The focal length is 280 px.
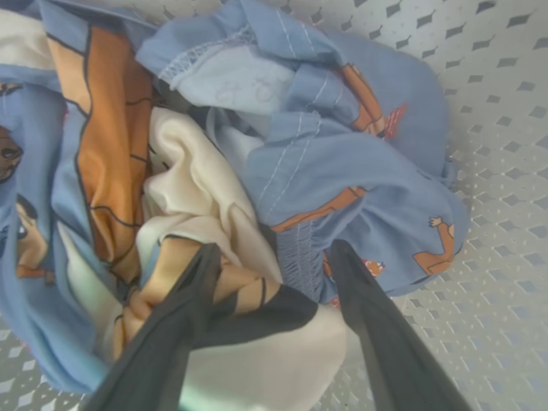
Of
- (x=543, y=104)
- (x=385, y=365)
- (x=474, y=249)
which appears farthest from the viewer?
(x=474, y=249)

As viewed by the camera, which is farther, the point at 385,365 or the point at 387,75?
the point at 387,75

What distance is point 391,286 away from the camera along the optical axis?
0.431 feet

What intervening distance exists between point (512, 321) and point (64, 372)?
0.18m

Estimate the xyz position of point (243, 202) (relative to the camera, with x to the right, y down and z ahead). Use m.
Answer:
(-0.011, -0.001, 0.104)

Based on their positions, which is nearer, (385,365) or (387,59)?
(385,365)

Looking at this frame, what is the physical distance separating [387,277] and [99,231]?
0.12m

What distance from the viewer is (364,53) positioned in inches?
4.08

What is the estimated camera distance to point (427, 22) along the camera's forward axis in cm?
9.2

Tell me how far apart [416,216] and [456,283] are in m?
0.06

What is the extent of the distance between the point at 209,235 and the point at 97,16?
0.327ft

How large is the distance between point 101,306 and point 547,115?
0.18 meters

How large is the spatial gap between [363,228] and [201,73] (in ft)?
0.28

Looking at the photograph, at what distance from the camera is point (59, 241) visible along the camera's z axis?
10.6 cm

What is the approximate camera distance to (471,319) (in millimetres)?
134

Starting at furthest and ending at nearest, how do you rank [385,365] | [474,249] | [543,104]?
[474,249] → [543,104] → [385,365]

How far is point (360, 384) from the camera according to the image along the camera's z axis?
0.554 ft

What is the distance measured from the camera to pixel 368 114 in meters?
0.10

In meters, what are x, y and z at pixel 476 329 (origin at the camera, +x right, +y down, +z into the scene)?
(0.098, 0.060, 0.130)

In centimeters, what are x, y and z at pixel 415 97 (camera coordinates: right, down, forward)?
(6.0, -4.6, 11.4)

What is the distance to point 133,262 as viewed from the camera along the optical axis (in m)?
0.11

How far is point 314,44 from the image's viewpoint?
0.09 metres
